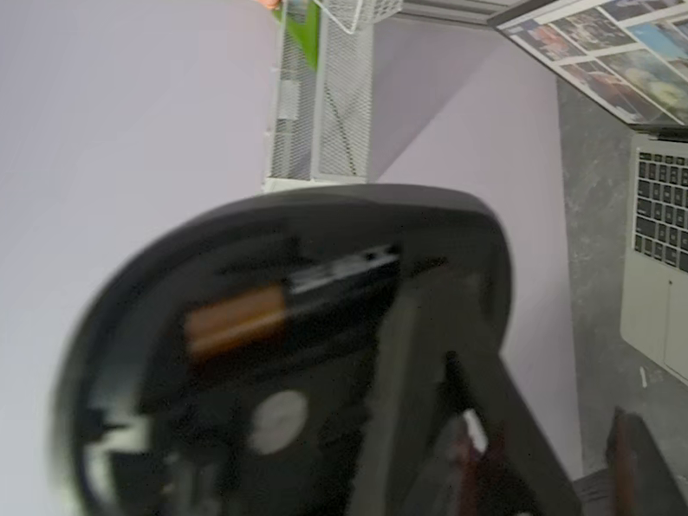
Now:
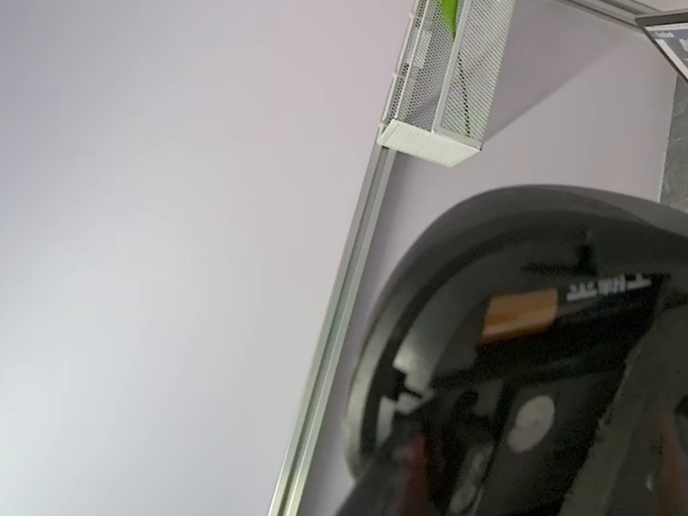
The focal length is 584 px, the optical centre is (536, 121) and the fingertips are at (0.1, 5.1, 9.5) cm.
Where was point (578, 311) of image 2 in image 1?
[318, 302]
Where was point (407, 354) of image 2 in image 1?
[103, 390]
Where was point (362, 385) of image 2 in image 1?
[65, 435]
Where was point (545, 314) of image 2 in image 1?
[271, 314]
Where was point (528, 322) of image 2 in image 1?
[251, 326]
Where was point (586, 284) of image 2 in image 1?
[312, 273]
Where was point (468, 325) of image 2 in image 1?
[166, 344]
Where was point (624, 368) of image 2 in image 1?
[377, 343]
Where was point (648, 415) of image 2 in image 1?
[411, 381]
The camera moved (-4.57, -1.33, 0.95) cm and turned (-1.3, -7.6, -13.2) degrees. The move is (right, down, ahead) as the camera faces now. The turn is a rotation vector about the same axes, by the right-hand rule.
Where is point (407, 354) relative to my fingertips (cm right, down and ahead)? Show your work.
In image 1: (103, 390)
Lens distortion: small
Corrected for the turn = (103, 390) rotated by (1.3, 7.6, 13.2) degrees = (173, 265)
Shift in x = 173 − 407 = -234 px
Pixels from centre = 173 − 536 = -363 px
Depth = (focal length × move right − pixels from centre × move ahead) ÷ shift = (584 × (-4.57) − (-363) × 0.95) ÷ (-234) = (-2668.88 − (-344.85)) ÷ (-234) = -2324.03 ÷ (-234) = 9.9 cm
Right of the camera ≈ -2.2 cm
Down from the camera ≈ 3.7 cm
Offset = (right, down, depth) − fingertips = (-2.2, 3.7, 9.9) − (0.1, 5.1, 9.5) = (-2.3, -1.4, 0.4) cm
Between the fingers? maybe
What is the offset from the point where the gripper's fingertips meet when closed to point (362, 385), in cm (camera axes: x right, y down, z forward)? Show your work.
In image 1: (65, 435)
Lens distortion: small
Corrected for the turn = (65, 435) rotated by (1.3, 7.6, 13.2) degrees = (135, 295)
Shift in x = 135 − 362 = -227 px
Pixels from centre = 135 − 536 = -401 px
Depth = (focal length × move right − pixels from centre × move ahead) ÷ shift = (584 × (-4.57) − (-401) × 0.95) ÷ (-227) = (-2668.88 − (-380.95)) ÷ (-227) = -2287.93 ÷ (-227) = 10.1 cm
Right of the camera ≈ -3.0 cm
Down from the camera ≈ 4.3 cm
Offset = (right, down, depth) − fingertips = (-3.0, 4.3, 10.1) − (0.1, 5.1, 9.5) = (-3.1, -0.8, 0.6) cm
Between the fingers? maybe
